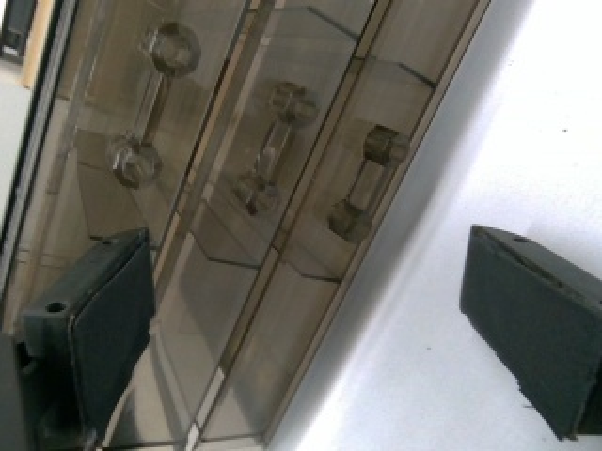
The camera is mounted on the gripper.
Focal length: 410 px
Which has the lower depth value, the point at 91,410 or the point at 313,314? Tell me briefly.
Looks like the point at 91,410.
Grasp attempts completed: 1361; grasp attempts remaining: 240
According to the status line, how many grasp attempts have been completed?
1361 grasp attempts
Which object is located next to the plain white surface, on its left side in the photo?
A smoked, see-through drawer unit
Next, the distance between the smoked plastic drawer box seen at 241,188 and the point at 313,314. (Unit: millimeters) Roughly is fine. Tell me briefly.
Straight line: 58 millimeters.
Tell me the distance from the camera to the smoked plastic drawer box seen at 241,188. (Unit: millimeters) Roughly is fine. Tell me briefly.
Close to 112 millimeters.
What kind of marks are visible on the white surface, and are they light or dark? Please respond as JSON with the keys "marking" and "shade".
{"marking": "small specks", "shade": "dark"}
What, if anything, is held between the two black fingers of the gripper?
Nothing
